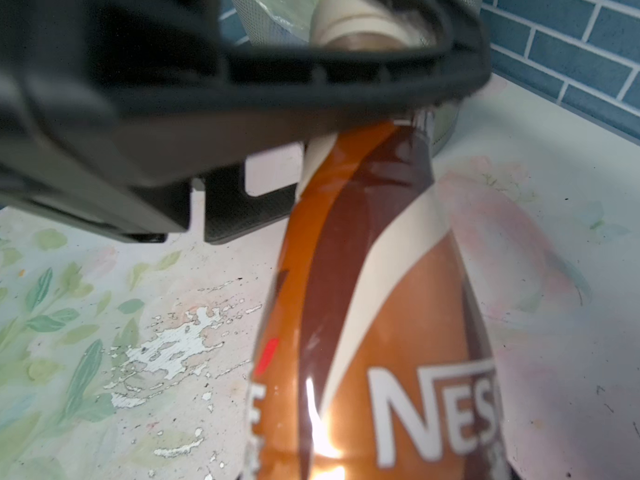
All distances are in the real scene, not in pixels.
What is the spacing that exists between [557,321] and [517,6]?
0.367 meters

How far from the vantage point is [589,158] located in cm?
30.3

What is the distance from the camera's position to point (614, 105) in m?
0.327

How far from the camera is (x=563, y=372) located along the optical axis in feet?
0.709

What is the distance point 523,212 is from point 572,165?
0.084m

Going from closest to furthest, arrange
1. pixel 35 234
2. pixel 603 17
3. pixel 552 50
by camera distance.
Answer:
pixel 603 17, pixel 552 50, pixel 35 234

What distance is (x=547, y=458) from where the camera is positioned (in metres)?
0.194

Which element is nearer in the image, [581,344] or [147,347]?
[581,344]

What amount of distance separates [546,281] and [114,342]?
41.3 cm

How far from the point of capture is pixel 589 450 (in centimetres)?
18.8

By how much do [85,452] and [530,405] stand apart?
36.4 centimetres

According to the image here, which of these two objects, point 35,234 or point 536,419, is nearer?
point 536,419

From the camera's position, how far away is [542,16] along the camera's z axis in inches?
13.73

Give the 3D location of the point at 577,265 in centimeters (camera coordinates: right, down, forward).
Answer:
(23.7, 2.2, 25.3)

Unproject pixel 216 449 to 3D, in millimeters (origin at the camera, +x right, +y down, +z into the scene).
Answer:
(-80, 157, 261)

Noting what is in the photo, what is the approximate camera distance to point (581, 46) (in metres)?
0.327

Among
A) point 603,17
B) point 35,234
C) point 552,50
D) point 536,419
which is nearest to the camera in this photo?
point 536,419

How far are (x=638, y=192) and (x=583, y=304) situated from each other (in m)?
0.140

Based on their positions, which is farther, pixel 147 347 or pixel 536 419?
pixel 147 347

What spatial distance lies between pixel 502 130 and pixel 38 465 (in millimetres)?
544

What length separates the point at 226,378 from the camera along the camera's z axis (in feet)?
0.948

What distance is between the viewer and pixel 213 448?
0.262 meters

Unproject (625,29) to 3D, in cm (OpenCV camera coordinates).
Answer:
(31.5, -20.5, 28.5)
